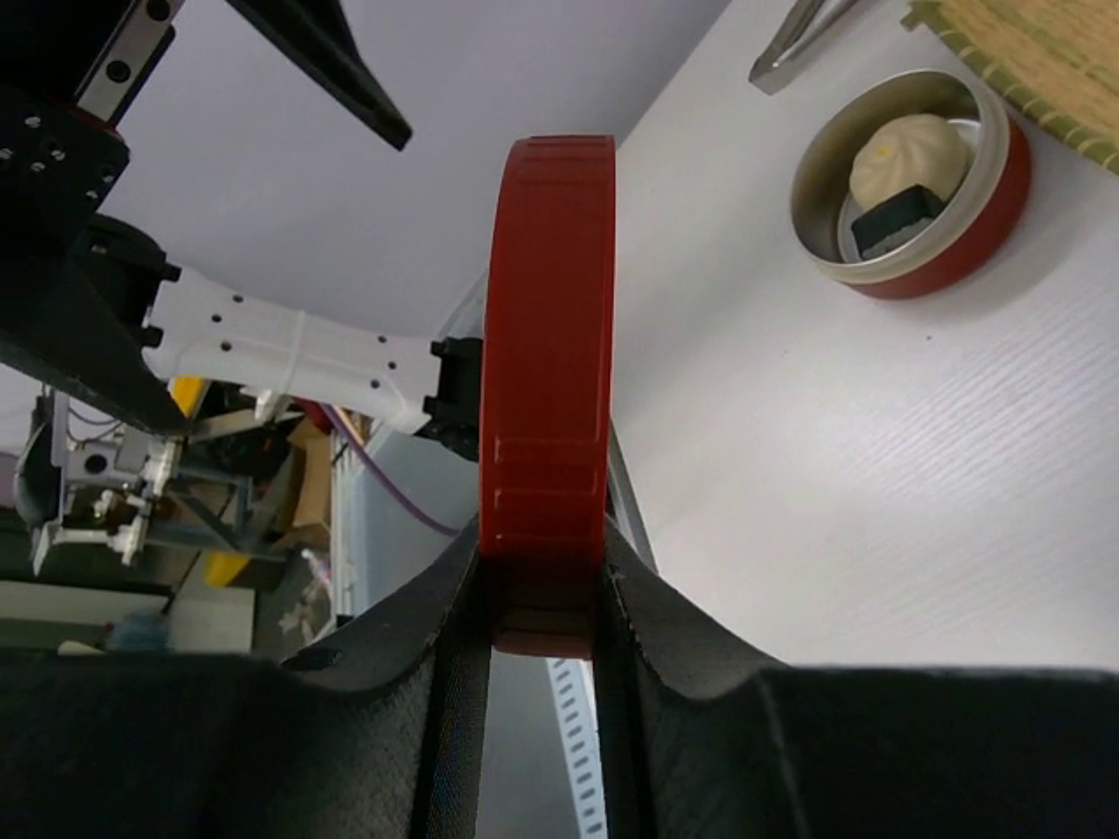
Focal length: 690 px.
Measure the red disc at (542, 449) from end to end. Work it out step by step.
True size ≈ 9.3 cm
Opposite edges: (534, 655), (556, 136)
Size in the image = √((556 - 534)² + (655 - 136)²) = 519 px
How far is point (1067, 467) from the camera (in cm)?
30.7
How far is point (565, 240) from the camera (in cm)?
10.8
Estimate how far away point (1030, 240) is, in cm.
34.4
